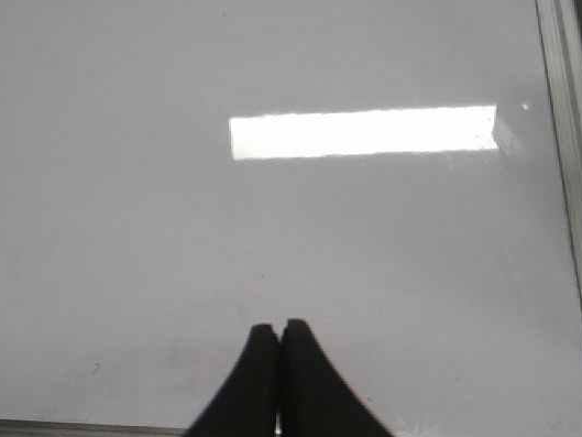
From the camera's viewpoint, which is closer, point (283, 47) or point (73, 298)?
point (73, 298)

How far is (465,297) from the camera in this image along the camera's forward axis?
0.826 feet

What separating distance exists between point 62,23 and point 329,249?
21.7 centimetres

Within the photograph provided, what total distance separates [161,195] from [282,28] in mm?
121

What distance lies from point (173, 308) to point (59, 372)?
0.060m

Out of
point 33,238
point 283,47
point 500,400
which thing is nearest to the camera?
point 500,400

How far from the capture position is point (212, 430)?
7.4 cm

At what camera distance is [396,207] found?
0.888 feet

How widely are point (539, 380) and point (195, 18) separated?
0.266 meters

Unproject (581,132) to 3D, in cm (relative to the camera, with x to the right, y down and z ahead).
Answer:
(14.5, -4.3, 27.4)

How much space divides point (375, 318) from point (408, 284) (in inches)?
0.90

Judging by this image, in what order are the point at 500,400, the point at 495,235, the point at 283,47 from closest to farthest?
the point at 500,400 < the point at 495,235 < the point at 283,47

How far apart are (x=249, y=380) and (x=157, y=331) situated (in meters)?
0.183

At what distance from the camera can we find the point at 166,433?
0.799 ft

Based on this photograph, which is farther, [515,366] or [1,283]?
[1,283]

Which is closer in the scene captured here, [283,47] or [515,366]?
[515,366]

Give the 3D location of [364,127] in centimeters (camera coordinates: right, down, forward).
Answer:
(3.9, -4.9, 28.8)

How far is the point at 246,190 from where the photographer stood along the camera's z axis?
28.2cm

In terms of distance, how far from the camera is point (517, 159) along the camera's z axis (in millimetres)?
274

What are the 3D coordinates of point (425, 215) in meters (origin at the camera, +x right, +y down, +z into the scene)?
(0.066, -0.002, 0.268)

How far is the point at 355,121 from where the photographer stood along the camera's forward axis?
11.41 inches

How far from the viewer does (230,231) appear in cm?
27.4

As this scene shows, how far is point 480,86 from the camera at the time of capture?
0.290 metres
